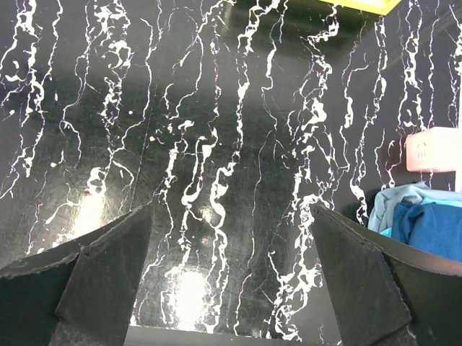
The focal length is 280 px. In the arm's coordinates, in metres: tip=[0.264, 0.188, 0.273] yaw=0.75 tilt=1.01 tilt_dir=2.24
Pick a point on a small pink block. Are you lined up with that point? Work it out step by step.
Small pink block: at (434, 148)
Where the gripper would land if lowered vertically: (211, 214)
Offset right in the image ≈ 0.323 m
Offset up in the image ≈ 0.093 m
Image right, in the arm's axes = (cos(yaw), sin(yaw)) = (cos(0.75), sin(0.75)) = (0.732, 0.682)
Image up, in the arm's axes = (-sin(yaw), cos(yaw)) = (-0.682, 0.732)
Move = offset right × image right + offset up × image up = 0.323 × (0.732, 0.682) + 0.093 × (-0.682, 0.732) = (0.173, 0.288) m
New position = tip + move = (0.264, 0.188) + (0.173, 0.288) = (0.437, 0.476) m
Distance to move = √(0.173² + 0.288²) = 0.336 m
Lined up (within 0.02 m)? 0.336 ≥ 0.02, so no
